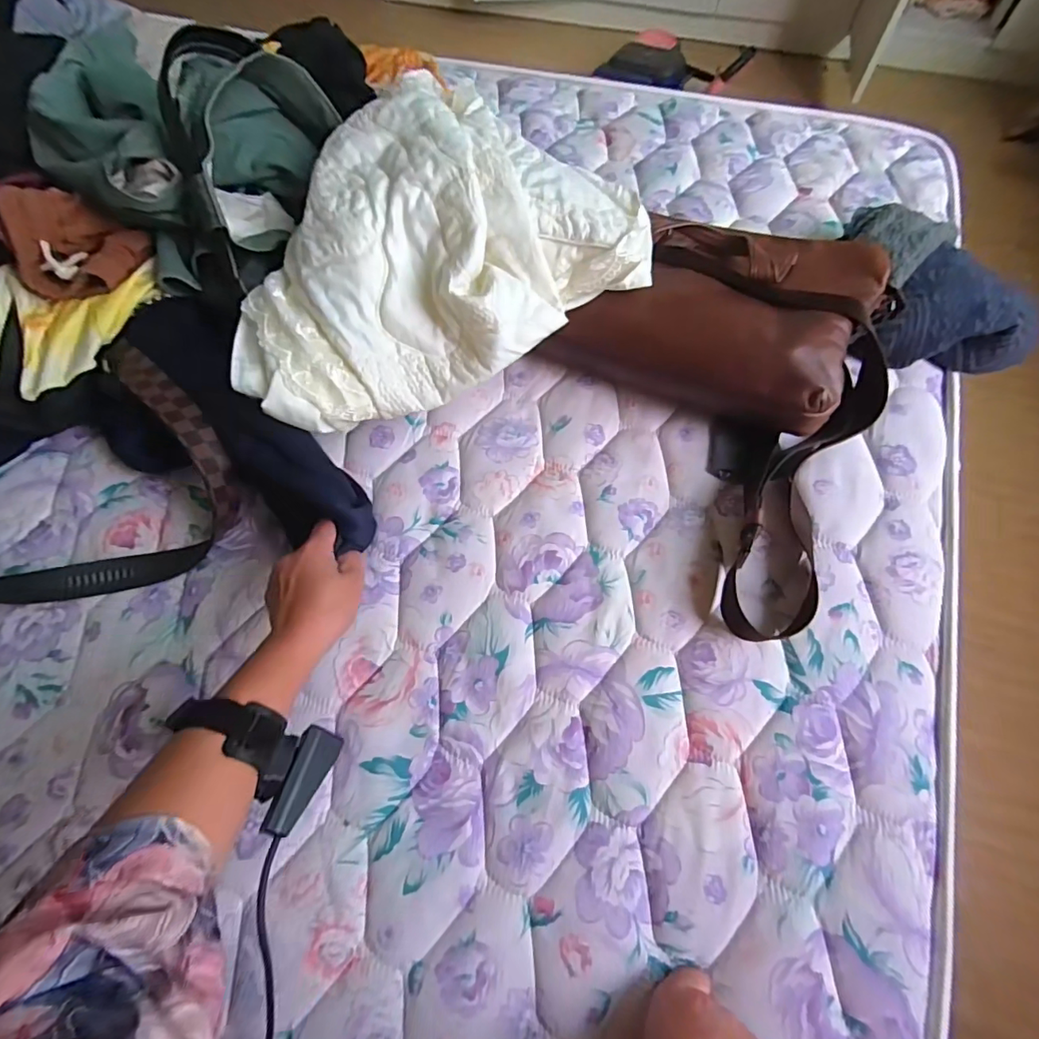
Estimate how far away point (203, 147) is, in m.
0.485
